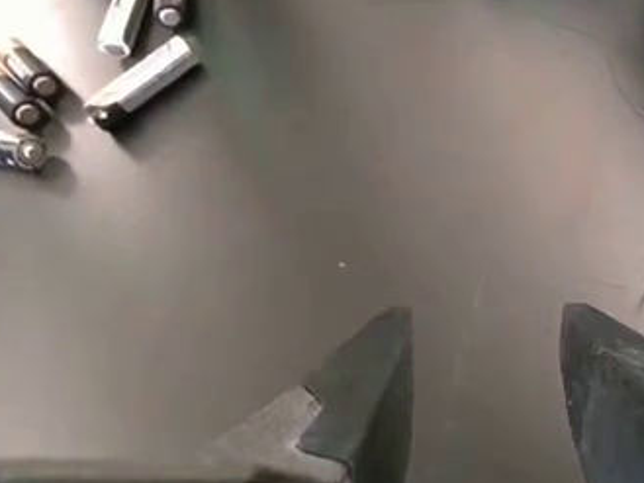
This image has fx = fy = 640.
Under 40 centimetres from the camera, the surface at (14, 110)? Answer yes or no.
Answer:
Yes.
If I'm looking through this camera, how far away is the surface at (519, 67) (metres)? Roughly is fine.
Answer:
0.21 metres.
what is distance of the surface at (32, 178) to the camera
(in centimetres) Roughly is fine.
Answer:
29 centimetres.
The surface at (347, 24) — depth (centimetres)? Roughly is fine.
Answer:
25 centimetres.
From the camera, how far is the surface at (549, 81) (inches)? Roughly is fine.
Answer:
8 inches.
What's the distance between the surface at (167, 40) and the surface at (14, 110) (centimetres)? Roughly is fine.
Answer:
7 centimetres.
